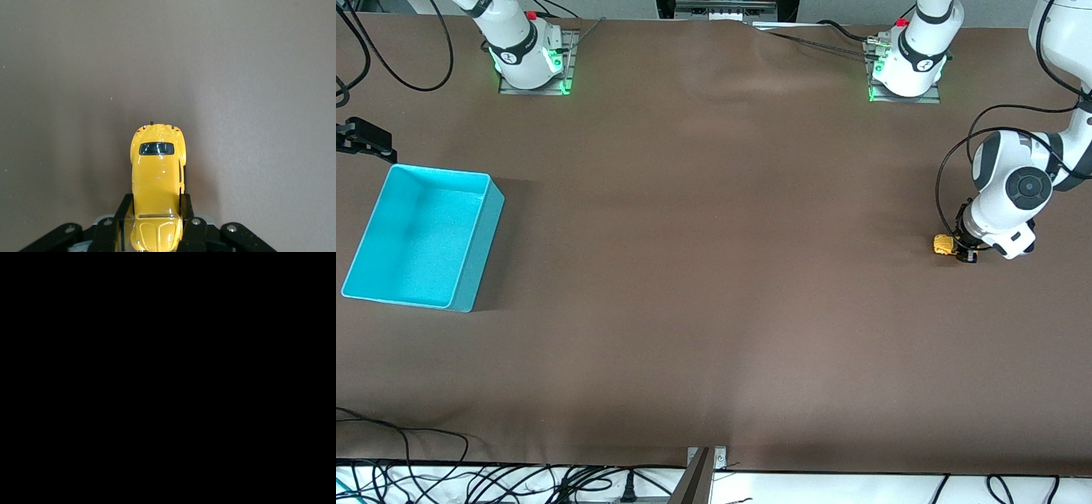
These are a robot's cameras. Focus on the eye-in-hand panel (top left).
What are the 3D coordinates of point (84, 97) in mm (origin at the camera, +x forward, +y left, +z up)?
(193, 81, 29)

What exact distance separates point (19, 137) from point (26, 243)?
0.101m

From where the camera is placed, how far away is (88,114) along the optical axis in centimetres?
19.2

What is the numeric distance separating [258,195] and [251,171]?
2.0 cm

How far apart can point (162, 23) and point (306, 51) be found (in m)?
0.131

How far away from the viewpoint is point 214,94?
182 millimetres

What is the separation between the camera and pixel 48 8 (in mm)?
201

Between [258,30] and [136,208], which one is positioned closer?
[136,208]

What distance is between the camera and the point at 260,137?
0.577 ft

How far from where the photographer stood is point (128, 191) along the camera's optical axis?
0.606ft

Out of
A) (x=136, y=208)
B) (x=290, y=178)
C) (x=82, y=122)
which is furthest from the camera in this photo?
(x=82, y=122)

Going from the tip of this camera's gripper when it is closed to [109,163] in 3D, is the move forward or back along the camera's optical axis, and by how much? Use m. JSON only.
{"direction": "forward", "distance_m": 0.024}

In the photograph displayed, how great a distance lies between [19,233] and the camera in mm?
193

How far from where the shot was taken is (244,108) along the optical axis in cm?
17.9

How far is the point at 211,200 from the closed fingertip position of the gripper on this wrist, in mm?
49

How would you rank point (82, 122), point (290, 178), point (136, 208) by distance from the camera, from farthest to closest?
point (82, 122) > point (290, 178) > point (136, 208)

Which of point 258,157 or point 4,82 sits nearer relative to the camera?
point 258,157

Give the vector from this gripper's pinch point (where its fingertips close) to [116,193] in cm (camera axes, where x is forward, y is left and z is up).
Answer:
(2.1, 3.8, 0.3)

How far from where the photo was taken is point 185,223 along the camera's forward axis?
4.51 inches

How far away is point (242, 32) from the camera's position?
18.2 cm

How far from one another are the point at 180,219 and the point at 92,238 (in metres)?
0.063

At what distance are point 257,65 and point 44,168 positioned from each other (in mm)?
219

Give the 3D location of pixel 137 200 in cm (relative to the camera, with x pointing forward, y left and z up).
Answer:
(14.3, 2.2, -5.1)

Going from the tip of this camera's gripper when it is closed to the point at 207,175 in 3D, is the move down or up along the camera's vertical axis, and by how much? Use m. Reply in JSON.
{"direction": "up", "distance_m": 0.020}

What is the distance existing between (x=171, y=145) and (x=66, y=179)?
11.3cm

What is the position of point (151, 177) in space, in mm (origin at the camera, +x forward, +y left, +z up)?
(143, 12, -35)
